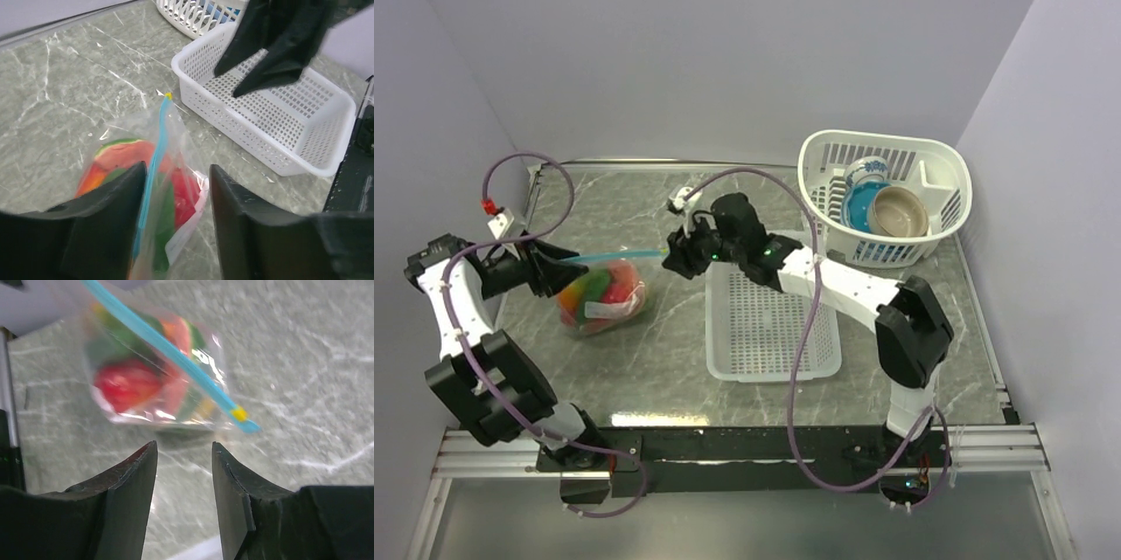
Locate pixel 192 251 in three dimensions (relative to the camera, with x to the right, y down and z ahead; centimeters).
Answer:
(1.0, 17.1, 35.5)

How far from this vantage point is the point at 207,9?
0.645 m

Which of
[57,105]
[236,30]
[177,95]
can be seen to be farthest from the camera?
[177,95]

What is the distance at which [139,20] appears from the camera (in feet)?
2.075

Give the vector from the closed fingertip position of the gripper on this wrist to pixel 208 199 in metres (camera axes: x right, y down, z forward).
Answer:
(0.046, 0.086, 0.256)

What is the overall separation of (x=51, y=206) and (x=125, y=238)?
0.297m

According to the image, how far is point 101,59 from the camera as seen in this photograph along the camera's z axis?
0.520 metres

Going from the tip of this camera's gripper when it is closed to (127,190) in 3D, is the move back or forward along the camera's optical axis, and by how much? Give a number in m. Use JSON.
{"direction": "back", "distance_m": 0.044}

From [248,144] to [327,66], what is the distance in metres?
0.531

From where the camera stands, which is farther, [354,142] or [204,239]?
[354,142]

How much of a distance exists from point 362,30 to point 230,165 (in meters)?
0.697

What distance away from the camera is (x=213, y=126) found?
0.498 metres

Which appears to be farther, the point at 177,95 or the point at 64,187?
the point at 177,95

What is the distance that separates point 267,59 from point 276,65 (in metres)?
0.017

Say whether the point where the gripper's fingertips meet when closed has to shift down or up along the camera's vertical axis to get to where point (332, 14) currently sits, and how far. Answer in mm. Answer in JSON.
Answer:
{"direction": "up", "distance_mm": 129}

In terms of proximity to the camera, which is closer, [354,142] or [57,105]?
[57,105]

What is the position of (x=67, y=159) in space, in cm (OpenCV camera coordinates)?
(-20.0, 3.0, 38.2)

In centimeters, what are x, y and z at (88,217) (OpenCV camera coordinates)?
(-2.8, 2.2, 6.6)

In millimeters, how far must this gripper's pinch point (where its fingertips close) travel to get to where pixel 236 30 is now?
187

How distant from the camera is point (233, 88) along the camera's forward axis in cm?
57.5

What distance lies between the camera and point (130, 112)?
18.23 inches

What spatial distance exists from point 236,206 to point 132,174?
6.0 centimetres

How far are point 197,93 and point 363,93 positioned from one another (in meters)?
0.631

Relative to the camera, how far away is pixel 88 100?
45.3 centimetres

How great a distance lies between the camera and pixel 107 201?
8.4 centimetres

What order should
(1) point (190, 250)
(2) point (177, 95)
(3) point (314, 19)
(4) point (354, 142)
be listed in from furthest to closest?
(4) point (354, 142)
(2) point (177, 95)
(1) point (190, 250)
(3) point (314, 19)

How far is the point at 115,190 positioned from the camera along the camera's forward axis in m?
0.096
